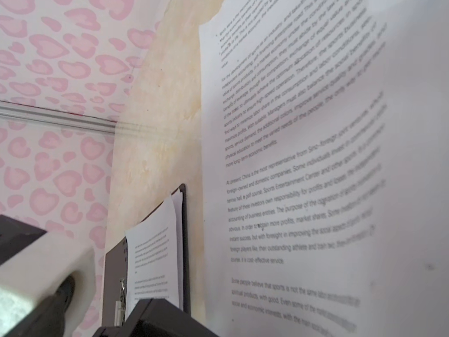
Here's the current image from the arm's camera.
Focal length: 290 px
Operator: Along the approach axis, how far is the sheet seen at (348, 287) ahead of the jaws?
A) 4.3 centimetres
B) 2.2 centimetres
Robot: B
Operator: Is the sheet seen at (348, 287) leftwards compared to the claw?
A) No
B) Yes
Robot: A
